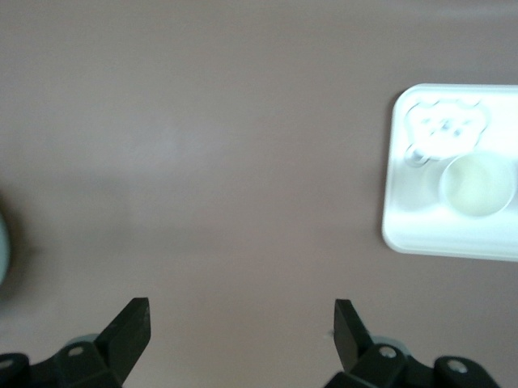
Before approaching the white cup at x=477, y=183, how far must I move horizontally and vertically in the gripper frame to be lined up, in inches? You'd move 11.7 inches to the right and 2.3 inches up.
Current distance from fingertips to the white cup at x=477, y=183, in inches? About 15.7 inches from the white cup at x=477, y=183.
